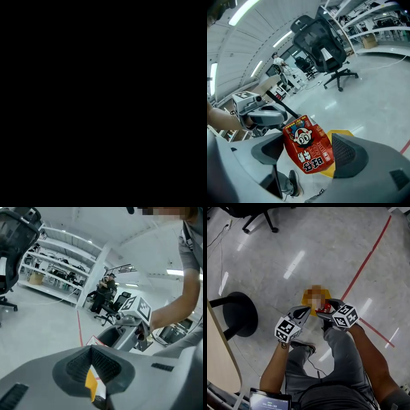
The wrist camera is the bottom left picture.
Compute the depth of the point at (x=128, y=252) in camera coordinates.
From the viewpoint of this photo, the point at (x=128, y=252) is 2.66m away.
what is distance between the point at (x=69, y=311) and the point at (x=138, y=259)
Taking depth into account, the point at (x=69, y=311) and the point at (x=138, y=259) are 3.85m apart.
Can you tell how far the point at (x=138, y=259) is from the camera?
The range from the camera to the point at (x=138, y=259) is 2.79m.
